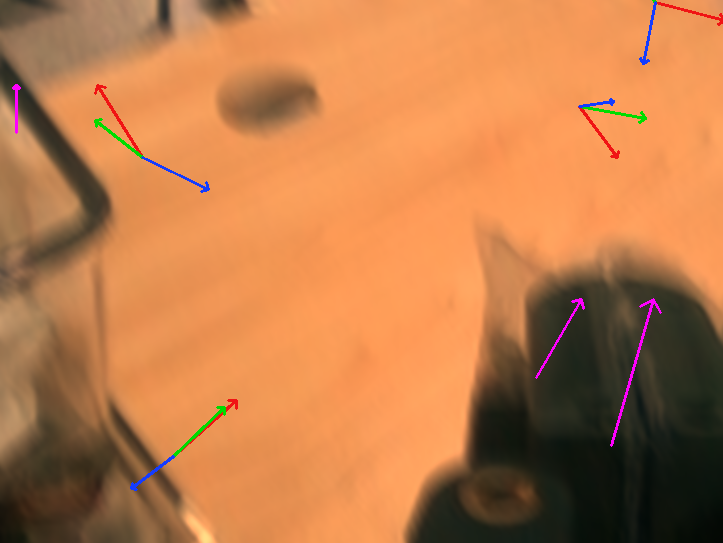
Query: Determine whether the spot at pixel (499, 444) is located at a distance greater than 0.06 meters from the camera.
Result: Yes.
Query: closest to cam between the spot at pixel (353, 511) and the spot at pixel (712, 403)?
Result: spot at pixel (712, 403)
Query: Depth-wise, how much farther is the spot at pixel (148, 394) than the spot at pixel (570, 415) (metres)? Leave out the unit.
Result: 0.268
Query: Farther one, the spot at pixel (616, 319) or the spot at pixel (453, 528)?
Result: spot at pixel (616, 319)
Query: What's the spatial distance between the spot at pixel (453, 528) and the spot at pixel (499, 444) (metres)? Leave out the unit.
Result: 0.024
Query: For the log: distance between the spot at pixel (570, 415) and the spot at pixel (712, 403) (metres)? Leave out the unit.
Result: 0.014
